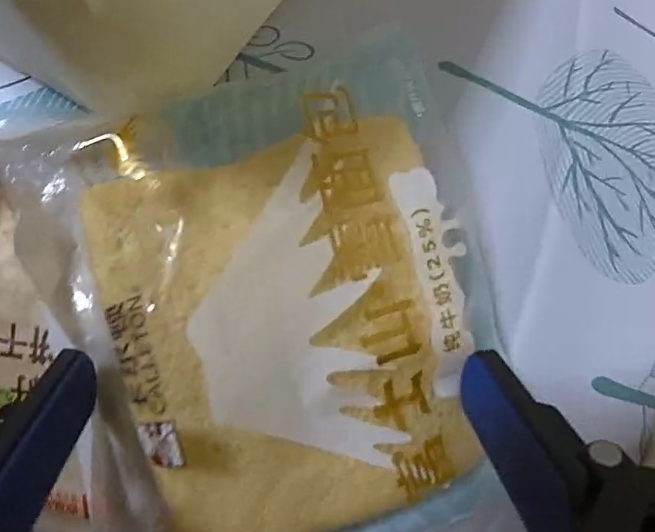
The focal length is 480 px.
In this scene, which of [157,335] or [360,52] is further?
[360,52]

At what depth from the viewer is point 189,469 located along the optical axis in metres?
0.11

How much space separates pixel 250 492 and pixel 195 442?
19 mm

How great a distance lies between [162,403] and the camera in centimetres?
10.9

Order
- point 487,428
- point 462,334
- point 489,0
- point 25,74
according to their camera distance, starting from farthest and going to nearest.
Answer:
point 489,0
point 25,74
point 462,334
point 487,428

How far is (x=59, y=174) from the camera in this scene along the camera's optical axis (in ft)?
0.39

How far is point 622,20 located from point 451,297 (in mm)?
187

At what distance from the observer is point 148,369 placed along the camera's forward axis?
11.0cm

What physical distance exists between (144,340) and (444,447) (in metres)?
0.08

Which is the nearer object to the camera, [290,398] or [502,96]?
[290,398]

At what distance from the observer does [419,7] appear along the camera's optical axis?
17.2cm

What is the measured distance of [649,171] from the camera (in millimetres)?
170

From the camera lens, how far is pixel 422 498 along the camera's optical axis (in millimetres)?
119

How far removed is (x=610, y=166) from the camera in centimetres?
16.9

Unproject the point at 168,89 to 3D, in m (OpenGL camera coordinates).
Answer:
(-0.046, 0.051, -0.126)

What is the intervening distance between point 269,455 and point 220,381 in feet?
0.07

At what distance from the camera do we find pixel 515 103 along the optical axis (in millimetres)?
169

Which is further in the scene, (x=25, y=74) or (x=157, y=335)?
(x=25, y=74)

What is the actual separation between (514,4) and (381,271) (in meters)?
0.15

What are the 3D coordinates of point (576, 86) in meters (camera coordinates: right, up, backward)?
(0.109, 0.073, -0.173)

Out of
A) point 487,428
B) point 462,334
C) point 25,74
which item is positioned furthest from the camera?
point 25,74

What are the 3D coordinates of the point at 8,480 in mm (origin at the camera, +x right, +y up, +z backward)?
(-55, -40, -64)

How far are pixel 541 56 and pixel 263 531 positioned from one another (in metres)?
0.20
